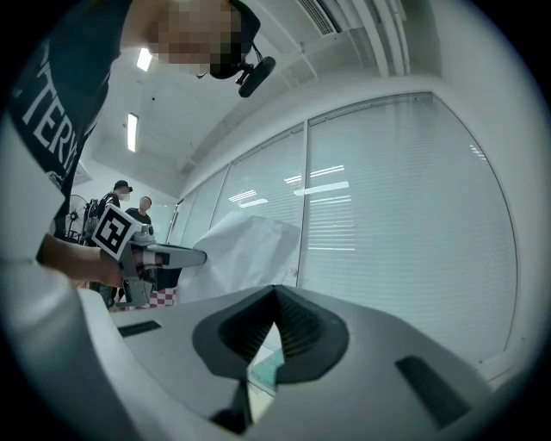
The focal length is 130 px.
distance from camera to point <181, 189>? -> 306.6 centimeters.
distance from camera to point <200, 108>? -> 157.8 centimeters.
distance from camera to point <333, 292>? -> 49.2 centimeters.
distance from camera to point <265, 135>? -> 120.8 centimeters.
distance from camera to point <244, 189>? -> 112.9 centimeters.
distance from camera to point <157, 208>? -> 269.7 centimeters.
